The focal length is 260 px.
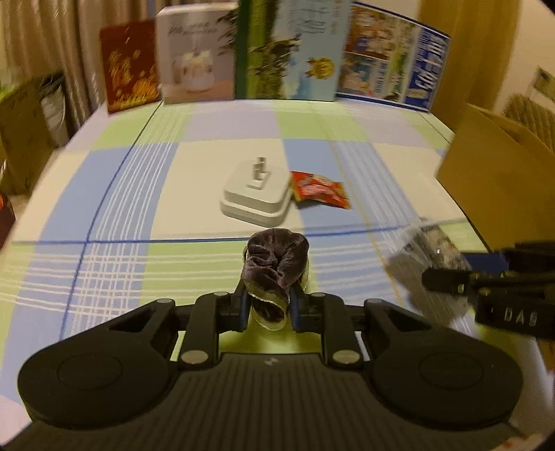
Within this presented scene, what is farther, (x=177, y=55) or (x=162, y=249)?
(x=177, y=55)

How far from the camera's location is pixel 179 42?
1.110 ft

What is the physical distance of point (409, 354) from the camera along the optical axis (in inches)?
2.19

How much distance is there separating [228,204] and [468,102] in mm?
916

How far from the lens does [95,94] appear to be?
1.063 metres

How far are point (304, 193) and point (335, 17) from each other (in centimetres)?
35.5

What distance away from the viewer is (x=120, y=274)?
0.194m

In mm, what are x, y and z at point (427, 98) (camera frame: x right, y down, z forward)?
(390, -302, 508)

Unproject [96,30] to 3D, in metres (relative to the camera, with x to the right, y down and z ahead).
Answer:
(-0.884, -0.957, 0.811)

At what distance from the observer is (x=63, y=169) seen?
28.1 cm

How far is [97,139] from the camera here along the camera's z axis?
0.336 meters

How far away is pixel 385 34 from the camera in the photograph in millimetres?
400

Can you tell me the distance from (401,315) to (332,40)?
47.7cm

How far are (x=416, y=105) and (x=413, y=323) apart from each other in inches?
24.88

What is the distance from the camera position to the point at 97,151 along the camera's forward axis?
31.2cm

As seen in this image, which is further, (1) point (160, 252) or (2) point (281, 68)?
(2) point (281, 68)

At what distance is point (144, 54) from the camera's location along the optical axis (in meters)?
0.347

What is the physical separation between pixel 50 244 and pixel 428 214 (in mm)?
438

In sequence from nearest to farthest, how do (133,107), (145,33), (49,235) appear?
(49,235) → (145,33) → (133,107)

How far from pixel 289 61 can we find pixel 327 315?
45.2 centimetres

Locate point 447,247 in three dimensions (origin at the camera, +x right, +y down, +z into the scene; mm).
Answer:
(138, 22, 168)

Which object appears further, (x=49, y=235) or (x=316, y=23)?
(x=316, y=23)

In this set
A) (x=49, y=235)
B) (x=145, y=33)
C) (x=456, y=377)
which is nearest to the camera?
(x=456, y=377)
